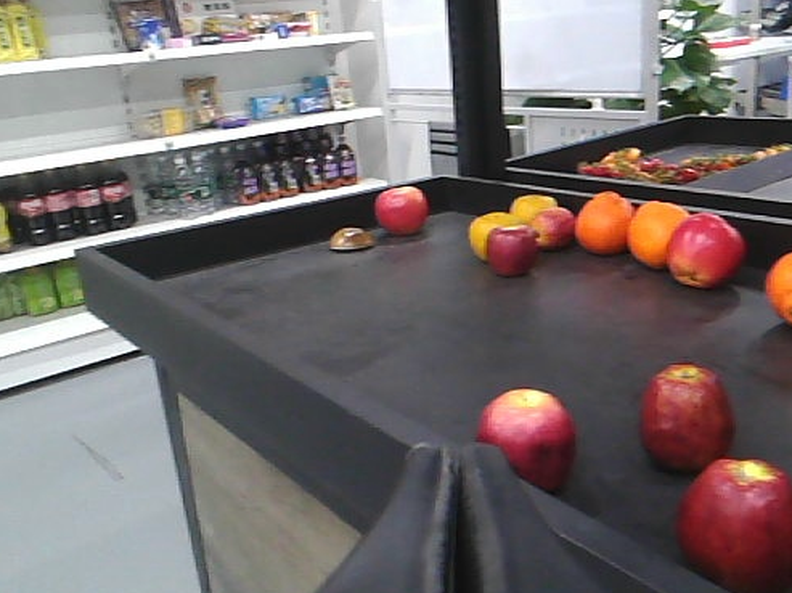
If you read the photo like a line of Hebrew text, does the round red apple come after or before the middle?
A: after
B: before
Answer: B
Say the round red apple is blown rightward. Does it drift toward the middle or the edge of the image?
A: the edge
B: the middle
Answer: A
